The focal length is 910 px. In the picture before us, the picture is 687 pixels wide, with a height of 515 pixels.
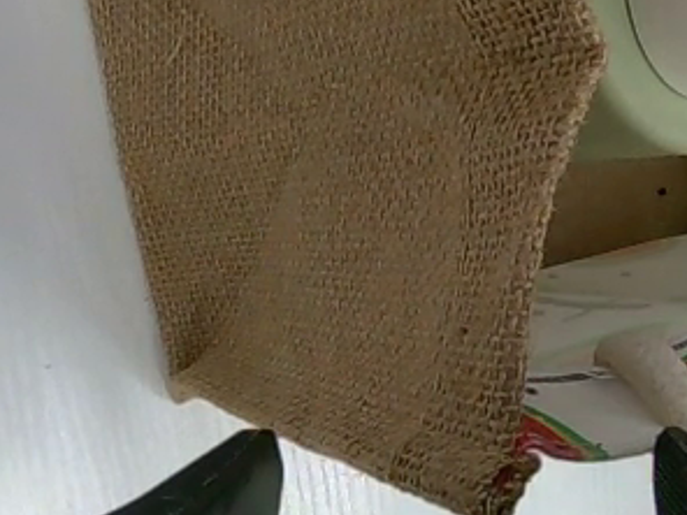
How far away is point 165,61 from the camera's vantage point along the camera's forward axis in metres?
0.229

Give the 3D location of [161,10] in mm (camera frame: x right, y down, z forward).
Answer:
(-43, -58, 228)

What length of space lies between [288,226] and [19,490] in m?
0.114

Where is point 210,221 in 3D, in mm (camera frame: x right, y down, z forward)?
(-32, -8, 229)

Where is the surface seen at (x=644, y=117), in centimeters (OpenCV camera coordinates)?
(6.3, -2.9, 18.7)

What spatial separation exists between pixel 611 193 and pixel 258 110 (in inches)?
6.92

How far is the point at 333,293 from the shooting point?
0.586ft

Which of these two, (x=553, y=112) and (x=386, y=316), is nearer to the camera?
(x=553, y=112)

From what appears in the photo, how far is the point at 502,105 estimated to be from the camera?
13.7 cm

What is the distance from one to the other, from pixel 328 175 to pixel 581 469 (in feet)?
0.671

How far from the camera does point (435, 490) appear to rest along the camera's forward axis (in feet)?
0.438

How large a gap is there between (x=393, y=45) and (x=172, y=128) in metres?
0.090

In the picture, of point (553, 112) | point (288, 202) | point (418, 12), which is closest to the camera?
point (553, 112)

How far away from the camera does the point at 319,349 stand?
0.600ft

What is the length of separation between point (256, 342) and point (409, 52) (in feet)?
0.287

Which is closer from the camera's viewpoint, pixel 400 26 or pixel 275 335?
pixel 400 26

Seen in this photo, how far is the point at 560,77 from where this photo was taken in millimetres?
127

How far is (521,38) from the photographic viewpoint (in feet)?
0.436

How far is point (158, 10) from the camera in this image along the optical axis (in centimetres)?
22.9

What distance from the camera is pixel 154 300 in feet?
0.856

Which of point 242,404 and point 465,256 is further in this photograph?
point 242,404

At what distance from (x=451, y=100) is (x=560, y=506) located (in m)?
0.228

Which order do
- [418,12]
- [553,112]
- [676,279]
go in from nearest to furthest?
1. [553,112]
2. [418,12]
3. [676,279]
